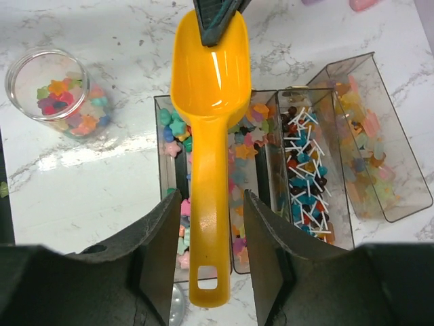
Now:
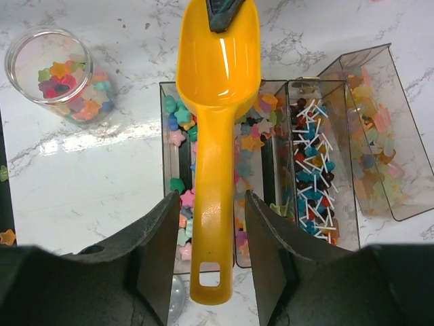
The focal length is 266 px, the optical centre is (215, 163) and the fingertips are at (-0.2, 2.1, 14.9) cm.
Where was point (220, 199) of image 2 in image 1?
[216, 204]
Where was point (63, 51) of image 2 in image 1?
[60, 69]
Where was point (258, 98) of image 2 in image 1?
[249, 108]
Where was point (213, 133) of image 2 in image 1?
[207, 142]
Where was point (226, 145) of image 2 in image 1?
[220, 152]
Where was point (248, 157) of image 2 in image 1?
[242, 165]
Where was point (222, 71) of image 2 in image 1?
[214, 83]
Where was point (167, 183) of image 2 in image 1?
[164, 193]
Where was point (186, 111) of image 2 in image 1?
[181, 122]
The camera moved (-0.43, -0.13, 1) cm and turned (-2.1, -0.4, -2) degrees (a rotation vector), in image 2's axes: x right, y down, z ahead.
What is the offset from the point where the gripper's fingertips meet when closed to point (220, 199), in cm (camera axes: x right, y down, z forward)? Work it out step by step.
In image 1: (216, 204)
Lens distortion: small
Without the rotation = (216, 204) rotated by (2.1, 0.4, 2) degrees = (217, 194)
Shift in y = 194 − 199 = -5 px, too small to triangulate
Depth ≈ 14.8 cm
Right of the camera = (x − centre x) × depth / focal length = (220 − 215) × 14.8 / 266 = 0.3 cm
Down from the camera = (y − centre y) × depth / focal length = (199 − 163) × 14.8 / 266 = 2.0 cm
From the fingertips = (right, down, depth) − fingertips = (0.3, 2.0, 14.8) − (-0.2, 2.1, 14.9) = (0.5, -0.1, -0.1) cm
Between the fingers? yes
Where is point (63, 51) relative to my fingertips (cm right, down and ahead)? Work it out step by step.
In image 1: (60, 69)
Lens distortion: small
Without the rotation = (60, 69) rotated by (2.1, 0.4, 2) degrees = (64, 53)
Shift in y = 53 − 51 = 2 px, too small to triangulate
Depth ≈ 28.8 cm
Right of the camera ≈ -16.7 cm
Down from the camera ≈ -12.3 cm
From the fingertips = (right, down, depth) − fingertips = (-16.7, -12.3, 28.8) − (-0.2, 2.1, 14.9) = (-16.5, -14.4, 13.9) cm
Between the fingers? no
